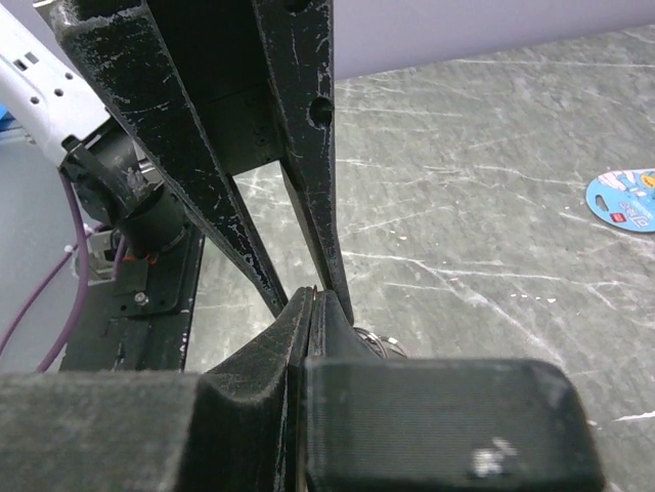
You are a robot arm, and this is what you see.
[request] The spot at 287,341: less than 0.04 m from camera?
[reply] No.
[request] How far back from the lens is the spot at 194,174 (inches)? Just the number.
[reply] 5.1
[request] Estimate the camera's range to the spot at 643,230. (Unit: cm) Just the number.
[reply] 39.5
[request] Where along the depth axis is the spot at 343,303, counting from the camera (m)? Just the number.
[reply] 0.168
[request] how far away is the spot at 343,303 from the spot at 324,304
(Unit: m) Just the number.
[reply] 0.045
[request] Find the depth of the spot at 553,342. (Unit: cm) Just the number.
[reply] 34.8
